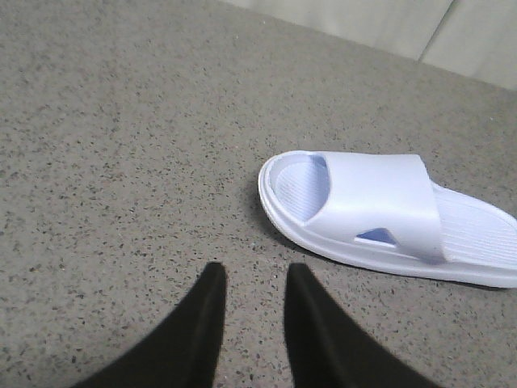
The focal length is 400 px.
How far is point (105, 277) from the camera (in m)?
0.24
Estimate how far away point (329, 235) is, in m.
0.27
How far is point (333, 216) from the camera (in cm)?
27.1
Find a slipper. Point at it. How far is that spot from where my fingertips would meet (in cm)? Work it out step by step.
Where the fingertips would meet: pixel (257, 291), depth ≈ 11.6 cm
Slipper: pixel (370, 212), depth ≈ 27.4 cm
Forward = object depth - fingertip depth = 27.4 - 11.6 = 15.8 cm
Right of the fingertips ≈ 7.7 cm
Down from the fingertips ≈ -1.0 cm
Straight-line distance = √(forward² + right² + down²) = √(15.8² + 7.7² + (-1.0)²) = 17.6 cm
